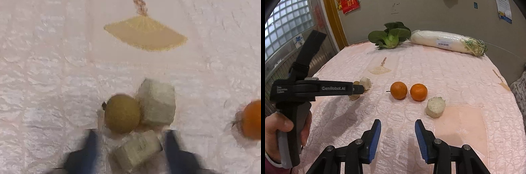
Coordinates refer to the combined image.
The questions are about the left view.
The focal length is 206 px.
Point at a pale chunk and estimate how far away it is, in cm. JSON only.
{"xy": [136, 151], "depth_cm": 10.9}
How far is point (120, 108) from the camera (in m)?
0.123
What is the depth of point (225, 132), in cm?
14.9
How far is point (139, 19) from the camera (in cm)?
18.9
